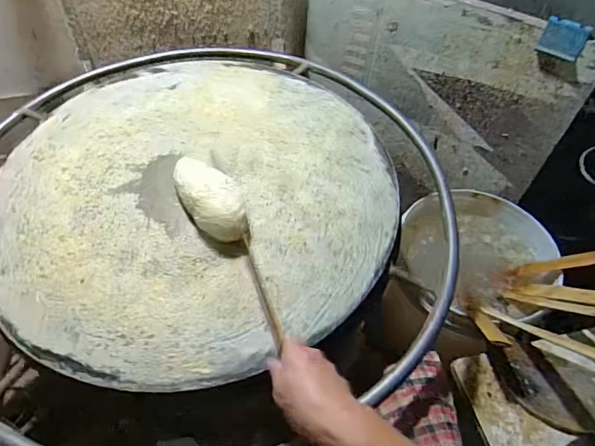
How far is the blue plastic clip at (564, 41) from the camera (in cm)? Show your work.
Endpoints: (546, 23), (591, 39)
Real span ≈ 8.1 cm
Span in the image = √((591 − 546)² + (39 − 23)²) = 48 px
Focal length ≈ 440 px
Depth = focal length × real span ÷ span in the image = 440 × 8.1 ÷ 48 = 74.2 cm
